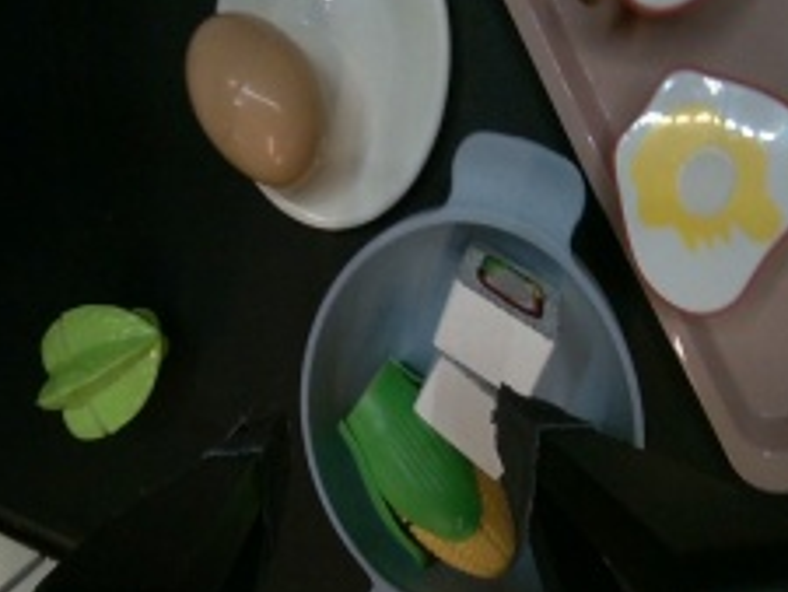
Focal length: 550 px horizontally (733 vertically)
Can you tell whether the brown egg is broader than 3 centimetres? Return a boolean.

True

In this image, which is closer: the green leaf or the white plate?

The white plate

